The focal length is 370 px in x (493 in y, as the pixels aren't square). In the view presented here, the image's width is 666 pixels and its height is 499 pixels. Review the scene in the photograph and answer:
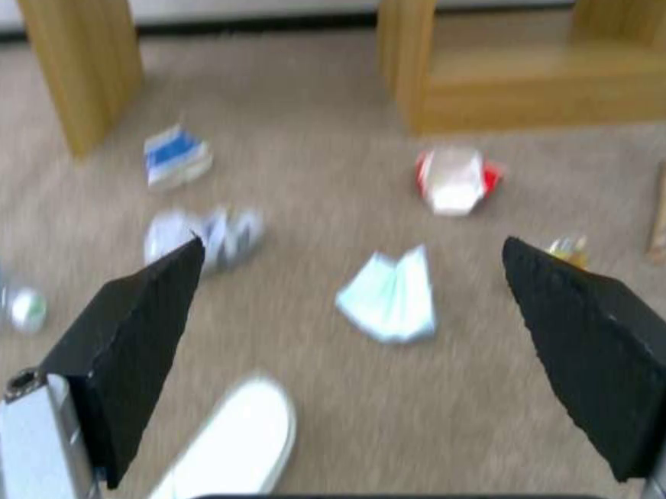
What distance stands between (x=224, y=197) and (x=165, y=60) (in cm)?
64.4

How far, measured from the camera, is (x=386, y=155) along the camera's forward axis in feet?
2.34

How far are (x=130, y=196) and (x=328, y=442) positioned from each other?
490 mm

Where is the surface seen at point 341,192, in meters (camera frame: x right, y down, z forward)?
(0.012, -0.074, 0.635)

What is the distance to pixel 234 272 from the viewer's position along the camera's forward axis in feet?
1.68

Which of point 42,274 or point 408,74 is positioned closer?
point 42,274

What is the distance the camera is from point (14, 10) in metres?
1.10

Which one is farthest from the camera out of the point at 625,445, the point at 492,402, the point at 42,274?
the point at 42,274

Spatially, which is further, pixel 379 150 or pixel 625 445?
pixel 379 150

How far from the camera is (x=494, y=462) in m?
0.35

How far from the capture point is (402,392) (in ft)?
1.30

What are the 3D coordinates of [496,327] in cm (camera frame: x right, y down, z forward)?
(19.9, 7.2, 45.2)

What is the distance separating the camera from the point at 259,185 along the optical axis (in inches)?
25.57

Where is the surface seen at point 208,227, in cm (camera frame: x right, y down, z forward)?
(-17.1, -2.3, 49.8)

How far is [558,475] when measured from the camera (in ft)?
1.12

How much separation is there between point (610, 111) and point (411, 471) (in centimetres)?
75.4

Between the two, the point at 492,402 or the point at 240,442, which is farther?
the point at 492,402

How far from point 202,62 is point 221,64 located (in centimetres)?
6.0

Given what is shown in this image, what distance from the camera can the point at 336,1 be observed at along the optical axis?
1.20 m

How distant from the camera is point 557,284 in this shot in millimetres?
99

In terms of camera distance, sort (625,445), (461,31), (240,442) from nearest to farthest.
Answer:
(625,445) < (240,442) < (461,31)

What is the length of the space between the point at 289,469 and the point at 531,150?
2.118 feet

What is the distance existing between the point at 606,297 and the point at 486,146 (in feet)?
2.31
